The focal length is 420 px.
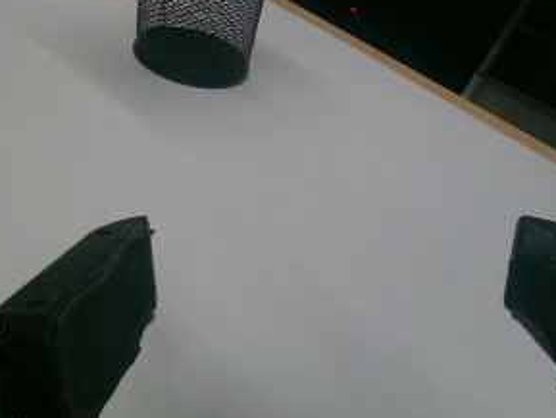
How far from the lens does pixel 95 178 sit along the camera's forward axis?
0.198 meters

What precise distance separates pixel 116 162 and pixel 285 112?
0.423ft

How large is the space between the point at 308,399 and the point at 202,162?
0.133 metres

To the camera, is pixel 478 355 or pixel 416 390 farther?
pixel 478 355

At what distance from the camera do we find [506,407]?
0.551 feet

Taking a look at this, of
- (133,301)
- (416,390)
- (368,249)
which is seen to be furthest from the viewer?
(368,249)

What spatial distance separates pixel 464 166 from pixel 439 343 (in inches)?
6.84

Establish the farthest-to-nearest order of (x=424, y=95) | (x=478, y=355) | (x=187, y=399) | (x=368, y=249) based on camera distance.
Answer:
(x=424, y=95) > (x=368, y=249) > (x=478, y=355) > (x=187, y=399)

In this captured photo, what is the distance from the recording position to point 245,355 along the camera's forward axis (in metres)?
0.154

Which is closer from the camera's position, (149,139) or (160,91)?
(149,139)

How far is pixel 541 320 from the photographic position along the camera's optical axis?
0.082m

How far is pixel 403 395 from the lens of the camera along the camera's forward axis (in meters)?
0.160

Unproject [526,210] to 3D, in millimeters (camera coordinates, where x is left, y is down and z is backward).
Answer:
(-176, 1, -288)

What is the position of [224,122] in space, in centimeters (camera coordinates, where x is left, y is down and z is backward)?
(3.4, -5.5, -26.5)

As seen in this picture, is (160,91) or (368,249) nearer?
(368,249)

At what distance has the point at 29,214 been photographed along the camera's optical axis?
0.569 feet

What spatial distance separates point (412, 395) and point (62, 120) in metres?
0.212

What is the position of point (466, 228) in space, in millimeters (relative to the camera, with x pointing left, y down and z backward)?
(-116, 12, -253)

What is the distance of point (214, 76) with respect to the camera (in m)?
0.287

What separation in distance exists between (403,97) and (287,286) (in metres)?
0.262

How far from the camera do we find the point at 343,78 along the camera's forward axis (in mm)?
371

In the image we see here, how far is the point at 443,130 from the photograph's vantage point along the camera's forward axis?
35.1 centimetres

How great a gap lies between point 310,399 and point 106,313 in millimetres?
100
